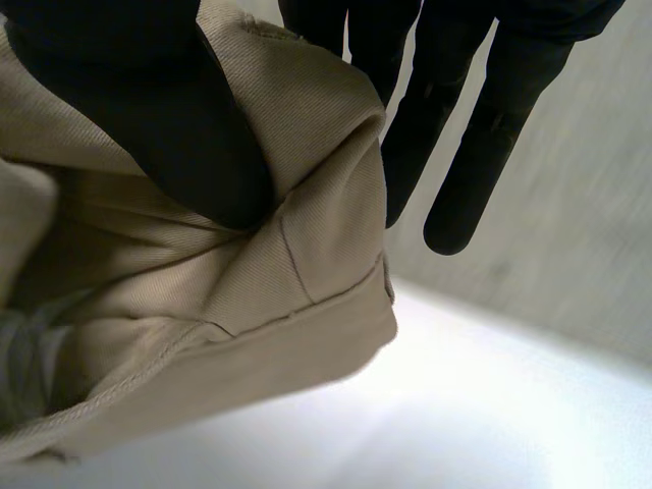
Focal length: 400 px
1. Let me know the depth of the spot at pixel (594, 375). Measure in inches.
Looks like 18.8 in.
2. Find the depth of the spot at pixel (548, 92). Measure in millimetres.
Roughly 496 mm from the viewpoint.
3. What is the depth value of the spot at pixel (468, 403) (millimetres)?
The camera is 423 mm from the spot at pixel (468, 403).
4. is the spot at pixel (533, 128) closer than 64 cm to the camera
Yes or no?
Yes
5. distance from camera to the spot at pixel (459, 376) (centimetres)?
Depth: 45.7 cm.
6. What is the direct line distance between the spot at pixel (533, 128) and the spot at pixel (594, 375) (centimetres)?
Roughly 31.2 cm in a straight line.
